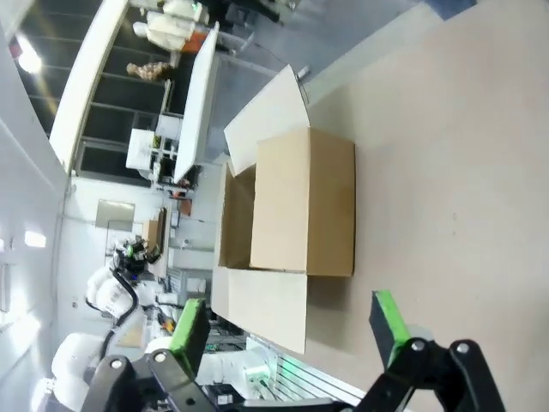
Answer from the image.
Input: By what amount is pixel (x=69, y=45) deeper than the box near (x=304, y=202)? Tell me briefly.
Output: Pixel (x=69, y=45) is farther by 4051 mm.
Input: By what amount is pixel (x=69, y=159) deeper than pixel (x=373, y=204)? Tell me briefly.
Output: Pixel (x=69, y=159) is farther by 4437 mm.
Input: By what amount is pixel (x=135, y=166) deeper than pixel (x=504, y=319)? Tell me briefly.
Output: Pixel (x=135, y=166) is farther by 4681 mm.
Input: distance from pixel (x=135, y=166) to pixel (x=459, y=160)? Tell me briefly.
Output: They're about 5364 mm apart.
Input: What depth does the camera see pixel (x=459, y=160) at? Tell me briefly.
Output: 360 mm.
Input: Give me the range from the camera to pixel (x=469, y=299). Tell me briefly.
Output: It's 322 mm away.
